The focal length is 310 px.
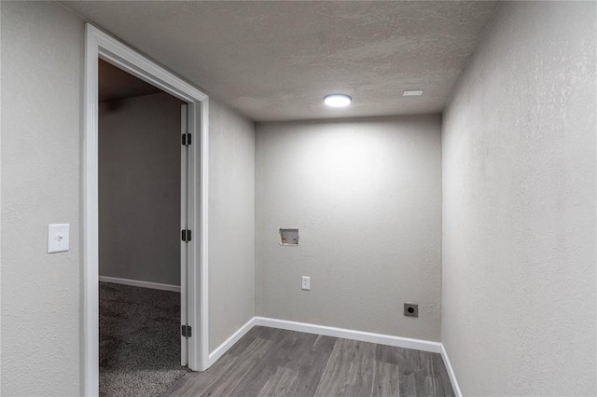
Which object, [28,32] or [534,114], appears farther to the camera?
[28,32]

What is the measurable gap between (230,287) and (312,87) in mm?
1796

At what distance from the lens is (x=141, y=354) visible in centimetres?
252

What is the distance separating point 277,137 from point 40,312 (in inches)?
91.8

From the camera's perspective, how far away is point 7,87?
113 cm

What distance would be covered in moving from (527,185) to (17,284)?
1847 mm

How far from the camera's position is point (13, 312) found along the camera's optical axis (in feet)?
3.77

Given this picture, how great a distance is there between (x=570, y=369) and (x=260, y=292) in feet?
8.83

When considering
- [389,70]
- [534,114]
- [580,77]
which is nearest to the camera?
[580,77]

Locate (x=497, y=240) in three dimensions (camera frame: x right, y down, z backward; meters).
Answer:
(0.84, 0.18, -1.31)

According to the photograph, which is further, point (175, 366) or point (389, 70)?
point (175, 366)

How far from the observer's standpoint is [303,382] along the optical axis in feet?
7.25

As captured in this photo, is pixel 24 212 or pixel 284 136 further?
pixel 284 136

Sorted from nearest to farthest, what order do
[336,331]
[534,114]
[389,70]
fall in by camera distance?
1. [534,114]
2. [389,70]
3. [336,331]

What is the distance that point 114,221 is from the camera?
4.35m

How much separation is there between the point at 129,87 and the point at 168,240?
75.9 inches

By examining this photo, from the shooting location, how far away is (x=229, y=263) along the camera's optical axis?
2.71 metres

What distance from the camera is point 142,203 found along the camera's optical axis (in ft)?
13.8

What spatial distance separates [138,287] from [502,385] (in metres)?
4.25

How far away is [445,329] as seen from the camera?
250cm

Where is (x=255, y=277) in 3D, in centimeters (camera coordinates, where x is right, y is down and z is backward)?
(-45, 81, -321)

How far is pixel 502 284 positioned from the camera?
126 centimetres

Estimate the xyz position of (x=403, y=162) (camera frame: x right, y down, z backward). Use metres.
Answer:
(0.95, -0.32, -2.80)
